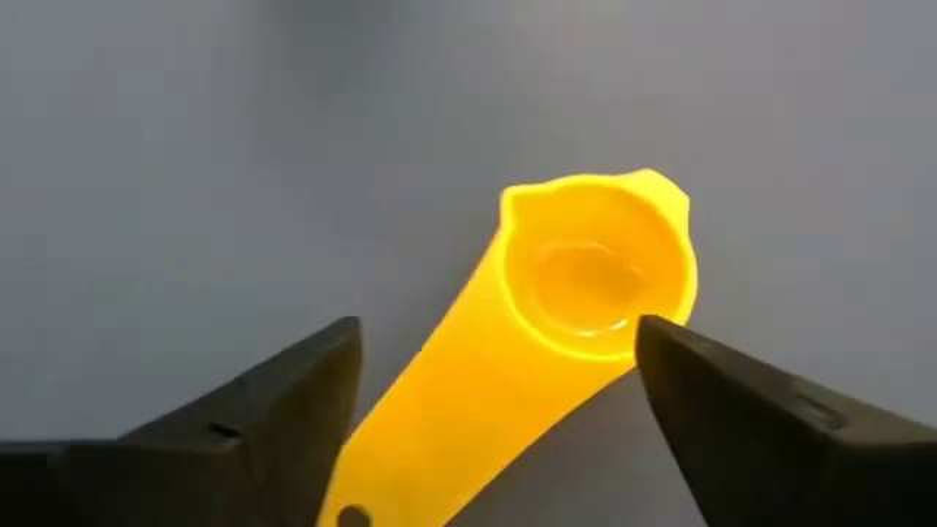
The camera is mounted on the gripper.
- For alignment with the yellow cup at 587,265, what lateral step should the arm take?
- The lateral shift required before the jaws line up with the yellow cup at 587,265 is 24 mm right.
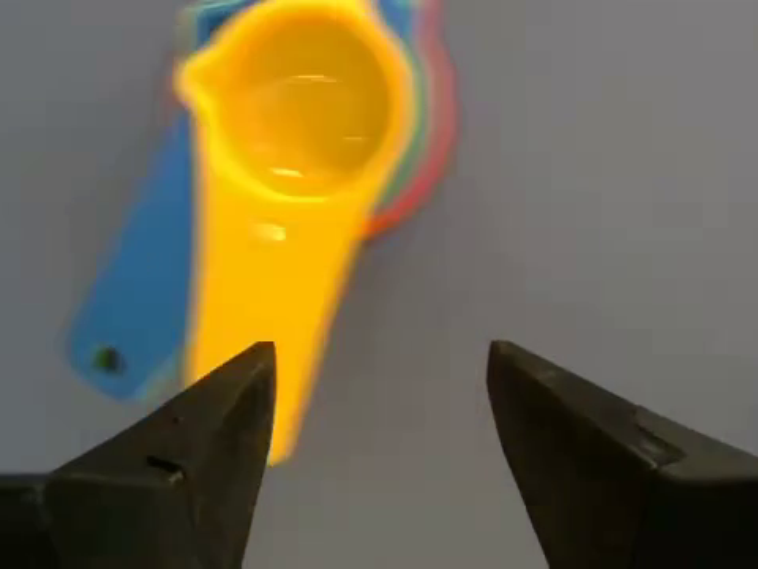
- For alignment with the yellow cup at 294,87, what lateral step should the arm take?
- The lateral shift required before the jaws line up with the yellow cup at 294,87 is 26 mm left.
